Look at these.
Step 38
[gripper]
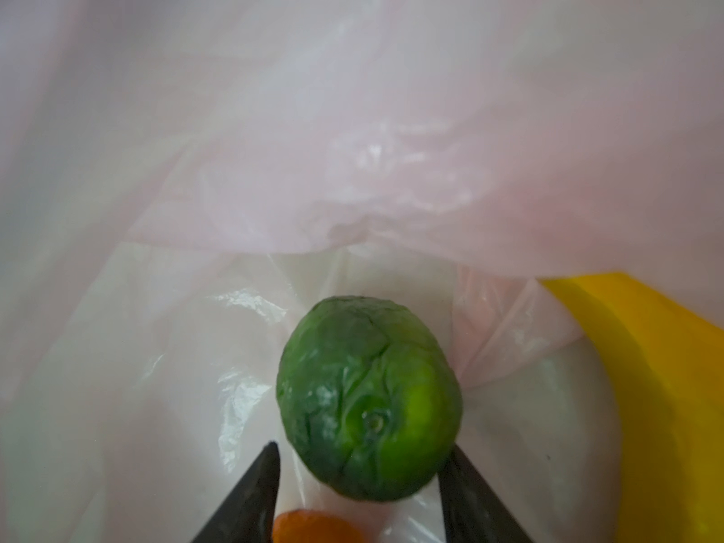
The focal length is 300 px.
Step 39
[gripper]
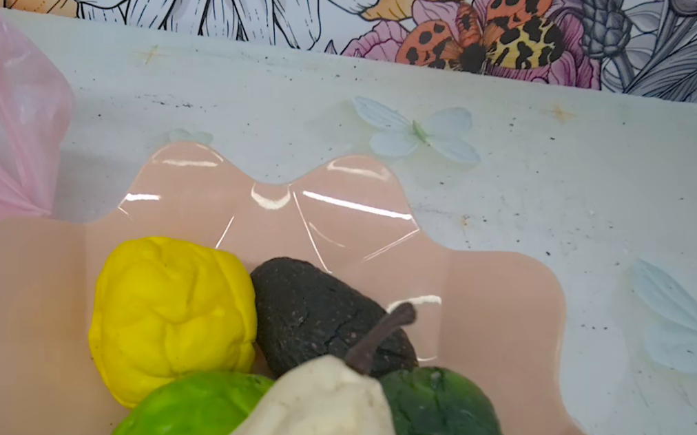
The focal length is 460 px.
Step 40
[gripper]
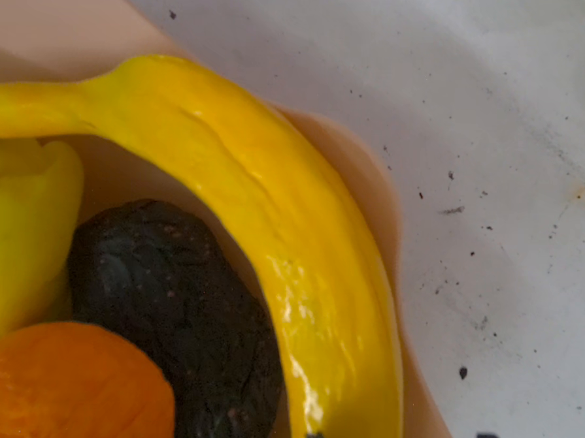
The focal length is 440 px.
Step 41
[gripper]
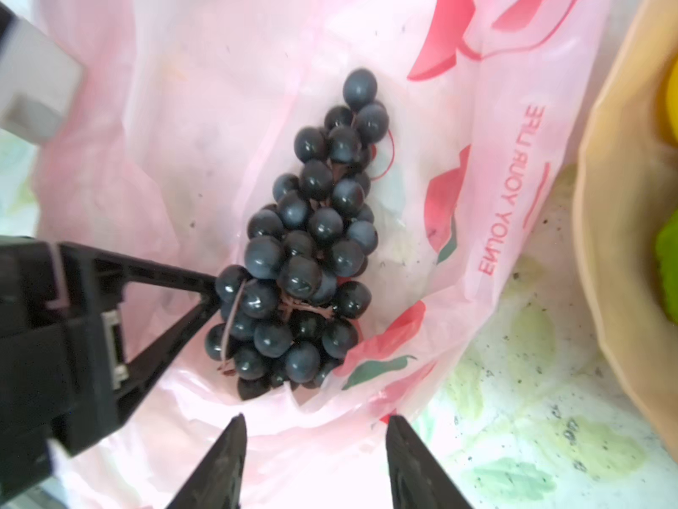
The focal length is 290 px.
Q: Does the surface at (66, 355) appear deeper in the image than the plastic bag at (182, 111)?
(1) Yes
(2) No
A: 2
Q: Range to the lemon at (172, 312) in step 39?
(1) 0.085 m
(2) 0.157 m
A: 2
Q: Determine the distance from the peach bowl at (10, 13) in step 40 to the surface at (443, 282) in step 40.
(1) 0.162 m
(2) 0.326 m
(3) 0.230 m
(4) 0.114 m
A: 1
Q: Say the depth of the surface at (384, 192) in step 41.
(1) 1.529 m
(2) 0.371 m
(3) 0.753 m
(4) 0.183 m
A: 4
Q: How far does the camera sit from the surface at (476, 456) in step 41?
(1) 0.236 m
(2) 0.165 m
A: 2
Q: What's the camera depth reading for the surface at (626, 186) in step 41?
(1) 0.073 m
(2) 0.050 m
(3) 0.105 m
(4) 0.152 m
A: 4
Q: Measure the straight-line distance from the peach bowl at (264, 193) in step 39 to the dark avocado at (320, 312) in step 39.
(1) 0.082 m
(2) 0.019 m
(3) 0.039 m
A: 1
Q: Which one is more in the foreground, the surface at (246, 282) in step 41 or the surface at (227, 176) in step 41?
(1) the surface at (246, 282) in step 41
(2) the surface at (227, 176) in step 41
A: 1
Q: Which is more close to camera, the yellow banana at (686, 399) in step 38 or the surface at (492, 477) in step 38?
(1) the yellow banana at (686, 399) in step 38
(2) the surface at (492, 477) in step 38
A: 1
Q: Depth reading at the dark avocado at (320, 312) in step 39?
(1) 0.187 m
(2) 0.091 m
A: 1
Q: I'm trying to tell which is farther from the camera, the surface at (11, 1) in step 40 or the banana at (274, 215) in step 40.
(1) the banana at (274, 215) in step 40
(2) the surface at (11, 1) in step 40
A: 2
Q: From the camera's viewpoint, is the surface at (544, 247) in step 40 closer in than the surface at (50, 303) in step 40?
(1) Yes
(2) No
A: 2
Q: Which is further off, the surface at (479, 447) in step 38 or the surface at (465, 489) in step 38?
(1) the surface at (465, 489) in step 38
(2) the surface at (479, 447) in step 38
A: 2
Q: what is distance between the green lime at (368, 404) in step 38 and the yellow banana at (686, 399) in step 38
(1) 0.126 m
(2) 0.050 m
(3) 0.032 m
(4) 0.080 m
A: 4
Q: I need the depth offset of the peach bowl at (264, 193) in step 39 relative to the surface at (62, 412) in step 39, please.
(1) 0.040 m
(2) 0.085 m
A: 2
